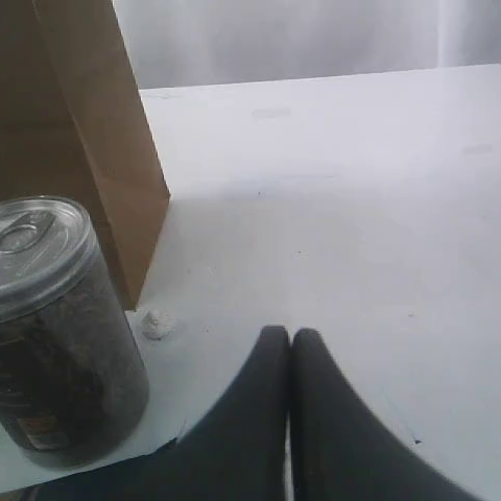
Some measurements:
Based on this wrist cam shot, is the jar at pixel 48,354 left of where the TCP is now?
Yes.

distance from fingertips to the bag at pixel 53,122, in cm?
22.7 cm, roughly.

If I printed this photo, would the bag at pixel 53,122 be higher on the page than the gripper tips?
Yes.

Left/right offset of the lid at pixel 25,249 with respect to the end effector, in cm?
11.7 cm left, approximately.

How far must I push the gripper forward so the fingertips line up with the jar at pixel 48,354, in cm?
Close to 9.3 cm.

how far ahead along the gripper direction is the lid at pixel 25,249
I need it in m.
Close to 0.114 m.

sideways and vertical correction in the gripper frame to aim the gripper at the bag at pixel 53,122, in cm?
The alignment correction needed for the bag at pixel 53,122 in the gripper's frame is 12.7 cm left and 2.7 cm up.

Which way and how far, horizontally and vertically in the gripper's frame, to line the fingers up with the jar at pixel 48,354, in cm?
It's 10.4 cm left and 5.9 cm down in the gripper's frame.

